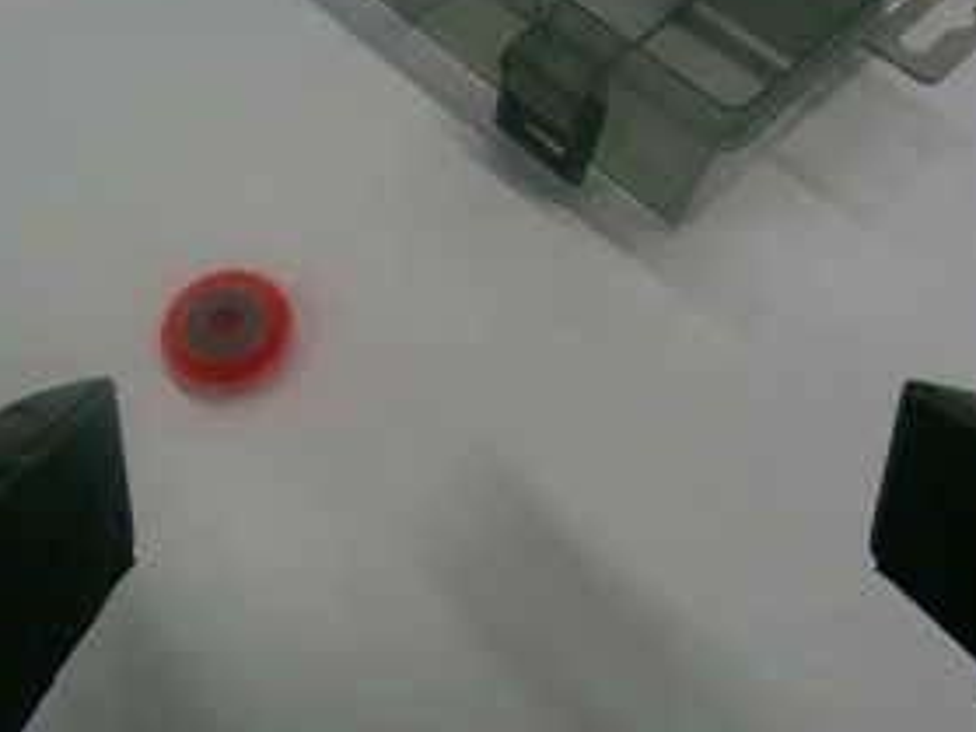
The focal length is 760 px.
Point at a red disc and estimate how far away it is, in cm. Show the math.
Position in the image: (229, 320)
Edges: (162, 330), (292, 330)
Apparent span = 292 - 162 = 130 px
True span ≈ 2.9 cm
Depth = focal length × true span / apparent span = 760 × 2.9 / 130 = 17.0 cm
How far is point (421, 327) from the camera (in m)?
0.173
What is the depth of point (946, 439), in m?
0.081
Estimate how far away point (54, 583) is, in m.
0.074
